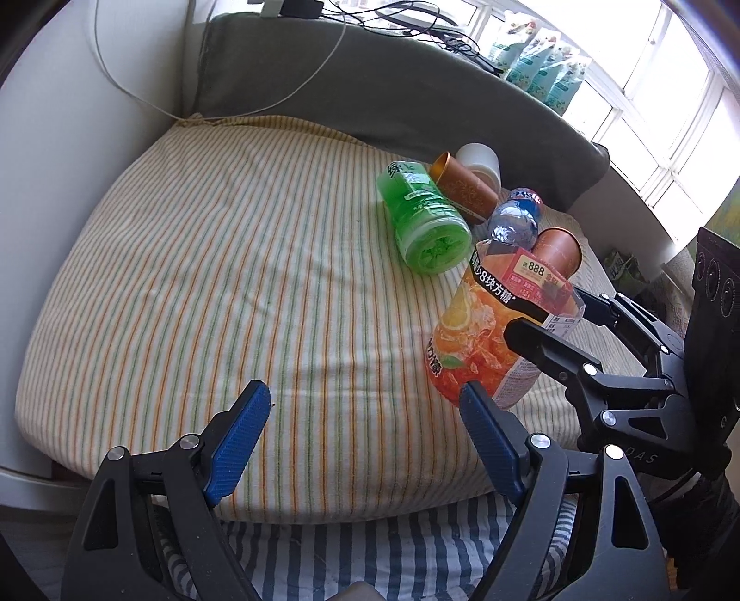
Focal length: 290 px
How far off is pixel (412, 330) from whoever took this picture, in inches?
8.7
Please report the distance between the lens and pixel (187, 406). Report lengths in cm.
14.3
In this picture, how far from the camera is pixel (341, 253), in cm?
25.0
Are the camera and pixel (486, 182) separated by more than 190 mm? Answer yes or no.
Yes
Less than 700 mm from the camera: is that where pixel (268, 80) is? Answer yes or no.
Yes
